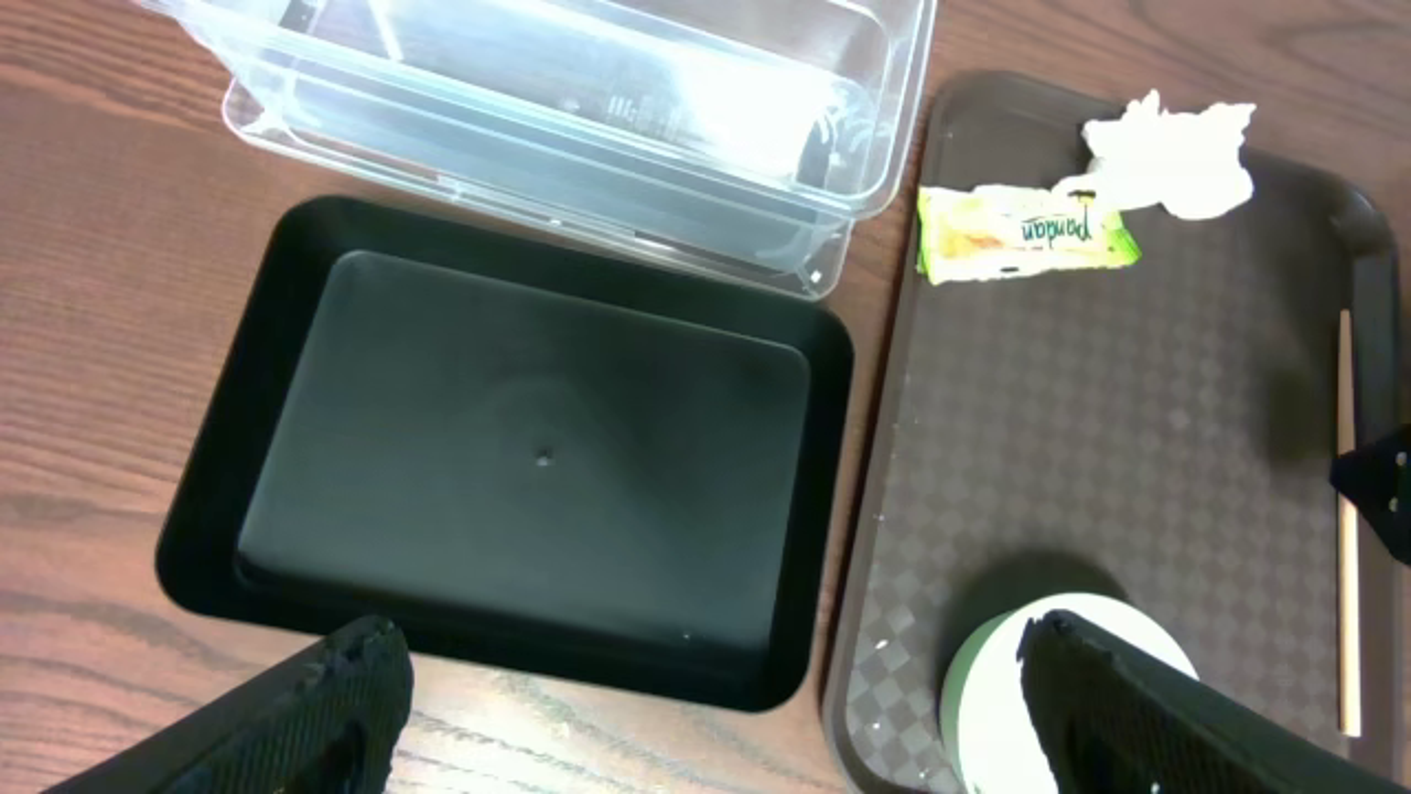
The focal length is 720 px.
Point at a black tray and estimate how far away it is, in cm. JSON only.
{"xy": [516, 451], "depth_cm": 34.4}
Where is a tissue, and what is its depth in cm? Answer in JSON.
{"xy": [1162, 153], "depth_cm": 40.8}
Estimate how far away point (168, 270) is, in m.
0.34
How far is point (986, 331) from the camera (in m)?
0.40
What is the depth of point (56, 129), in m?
0.35
